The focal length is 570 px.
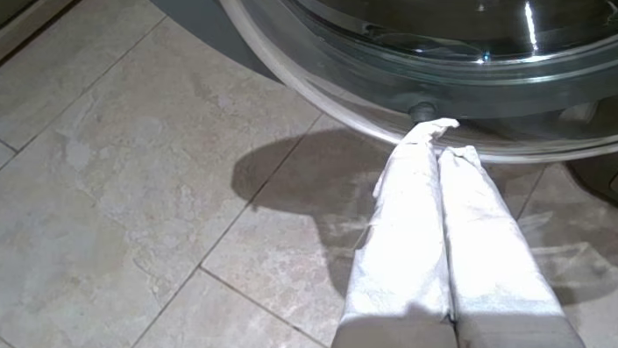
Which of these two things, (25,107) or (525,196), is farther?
(25,107)

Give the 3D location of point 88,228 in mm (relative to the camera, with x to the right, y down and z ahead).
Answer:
(-297, 74, 823)

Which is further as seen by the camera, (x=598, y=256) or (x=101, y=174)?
(x=101, y=174)

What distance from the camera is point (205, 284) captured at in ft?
2.521

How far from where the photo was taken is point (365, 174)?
2.717ft

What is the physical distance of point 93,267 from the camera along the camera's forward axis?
0.793 metres

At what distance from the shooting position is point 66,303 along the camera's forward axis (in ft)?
2.532

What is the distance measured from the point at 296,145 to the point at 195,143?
5.90 inches

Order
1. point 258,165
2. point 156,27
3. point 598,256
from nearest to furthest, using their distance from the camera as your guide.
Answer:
1. point 598,256
2. point 258,165
3. point 156,27

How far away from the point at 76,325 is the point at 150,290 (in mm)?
95

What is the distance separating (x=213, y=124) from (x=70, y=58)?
273 millimetres

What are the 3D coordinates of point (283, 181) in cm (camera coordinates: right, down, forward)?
(-3.5, 1.0, 83.5)

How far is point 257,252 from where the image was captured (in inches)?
30.91

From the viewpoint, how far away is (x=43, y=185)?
2.829 feet

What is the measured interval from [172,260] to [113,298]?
0.277 feet

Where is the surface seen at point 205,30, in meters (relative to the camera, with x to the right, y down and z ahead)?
(-0.072, -0.102, 0.423)

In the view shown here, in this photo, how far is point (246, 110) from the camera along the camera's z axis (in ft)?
2.964

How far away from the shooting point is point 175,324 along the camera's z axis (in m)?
0.745

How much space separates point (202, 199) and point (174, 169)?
6.7cm

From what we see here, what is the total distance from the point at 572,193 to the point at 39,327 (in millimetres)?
729

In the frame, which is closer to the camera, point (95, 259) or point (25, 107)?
point (95, 259)

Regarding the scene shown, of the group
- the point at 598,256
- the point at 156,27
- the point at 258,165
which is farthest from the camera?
the point at 156,27

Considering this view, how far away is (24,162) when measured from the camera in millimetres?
884
